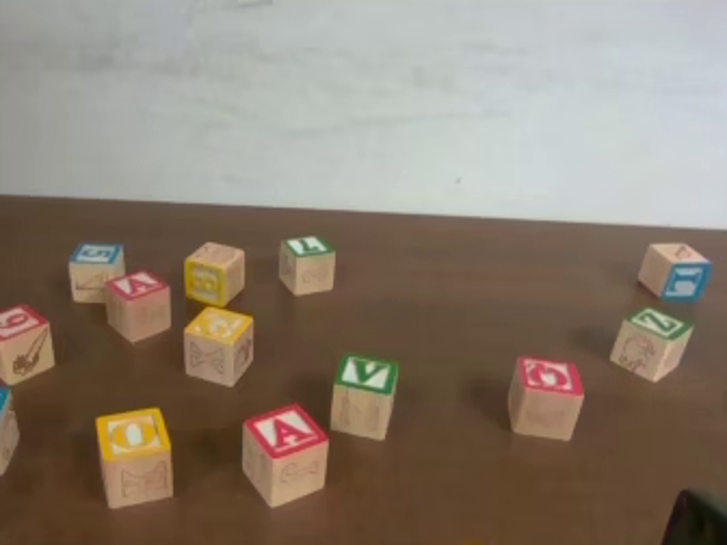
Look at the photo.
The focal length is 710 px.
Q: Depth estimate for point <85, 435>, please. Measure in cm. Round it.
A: 34 cm.
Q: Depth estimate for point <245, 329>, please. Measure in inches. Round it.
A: 15 in.
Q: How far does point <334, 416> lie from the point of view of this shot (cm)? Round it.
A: 37 cm.
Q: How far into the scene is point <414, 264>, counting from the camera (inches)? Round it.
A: 22 in.
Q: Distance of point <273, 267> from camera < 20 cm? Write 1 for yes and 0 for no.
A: 0
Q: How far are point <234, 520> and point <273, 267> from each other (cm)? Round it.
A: 25 cm.
